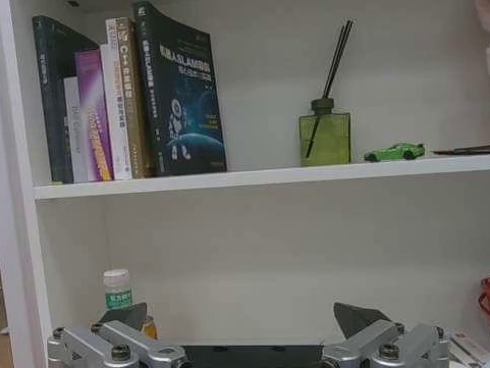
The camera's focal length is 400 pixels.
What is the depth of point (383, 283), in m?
0.768
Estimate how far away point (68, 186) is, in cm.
56.8
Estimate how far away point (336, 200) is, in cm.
75.8
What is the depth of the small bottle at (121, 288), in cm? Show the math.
Real span ~ 3.7 cm
Edge pixels: (106, 290), (130, 287)
Apparent span = sqrt((130 - 106)**2 + (290 - 287)**2) = 24 px
Depth = focal length * real span / apparent span = 400 * 3.7 / 24 = 61.7 cm
